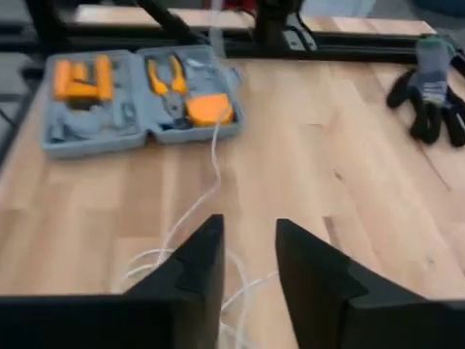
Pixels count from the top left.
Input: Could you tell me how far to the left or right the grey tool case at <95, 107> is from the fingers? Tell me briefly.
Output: Around 17.6 cm to the left.
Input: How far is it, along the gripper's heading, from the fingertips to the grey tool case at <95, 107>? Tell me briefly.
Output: 31.6 cm in the pointing direction.
